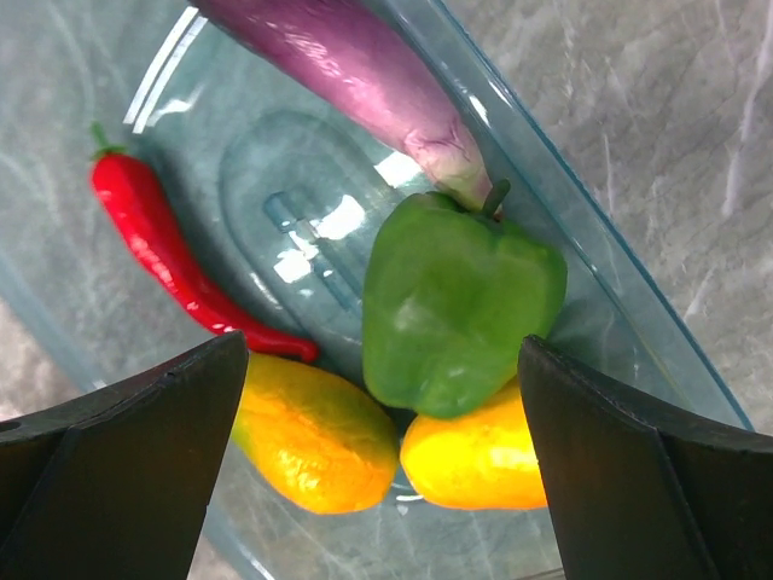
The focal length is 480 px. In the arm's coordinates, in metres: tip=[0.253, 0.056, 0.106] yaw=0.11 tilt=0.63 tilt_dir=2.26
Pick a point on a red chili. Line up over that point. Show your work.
Red chili: pixel (127, 186)
Going straight down, the gripper lands at: (401, 322)
Gap right in the picture ≈ -0.176 m
Gap up in the picture ≈ 0.033 m
Picture right, in the arm's axes = (cos(yaw), sin(yaw)) = (cos(0.11), sin(0.11)) = (0.994, 0.110)
Picture up, in the arm's axes = (-sin(yaw), cos(yaw)) = (-0.110, 0.994)
Move = gap right × picture right + gap up × picture up = -0.176 × (0.994, 0.110) + 0.033 × (-0.110, 0.994) = (-0.179, 0.013) m
Goal = tip + move = (0.253, 0.056) + (-0.179, 0.013) = (0.074, 0.069) m
Distance to move = √((-0.179)² + 0.013²) = 0.179 m
Lined up before moving (within 0.02 m)? 0.179 ≥ 0.02, so no
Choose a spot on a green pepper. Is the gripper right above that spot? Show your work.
Green pepper: pixel (460, 284)
Going straight down, the gripper lands at: (401, 322)
Gap right in the picture ≈ 0.020 m
Gap up in the picture ≈ 0.015 m
Picture right, in the arm's axes = (cos(yaw), sin(yaw)) = (cos(0.11), sin(0.11)) = (0.994, 0.110)
Picture up, in the arm's axes = (-sin(yaw), cos(yaw)) = (-0.110, 0.994)
Move = gap right × picture right + gap up × picture up = 0.020 × (0.994, 0.110) + 0.015 × (-0.110, 0.994) = (0.018, 0.017) m
Goal = tip + move = (0.253, 0.056) + (0.018, 0.017) = (0.271, 0.073) m
Distance to move = √(0.018² + 0.017²) = 0.025 m
Lined up (within 0.02 m)? 0.025 ≥ 0.02, so no
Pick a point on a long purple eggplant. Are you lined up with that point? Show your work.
Long purple eggplant: pixel (331, 45)
Going straight down, the gripper lands at: (401, 322)
Gap right in the picture ≈ -0.040 m
Gap up in the picture ≈ 0.093 m
Picture right, in the arm's axes = (cos(yaw), sin(yaw)) = (cos(0.11), sin(0.11)) = (0.994, 0.110)
Picture up, in the arm's axes = (-sin(yaw), cos(yaw)) = (-0.110, 0.994)
Move = gap right × picture right + gap up × picture up = -0.040 × (0.994, 0.110) + 0.093 × (-0.110, 0.994) = (-0.050, 0.088) m
Goal = tip + move = (0.253, 0.056) + (-0.050, 0.088) = (0.203, 0.144) m
Distance to move = √((-0.050)² + 0.088²) = 0.101 m
Lined up (within 0.02 m)? 0.101 ≥ 0.02, so no
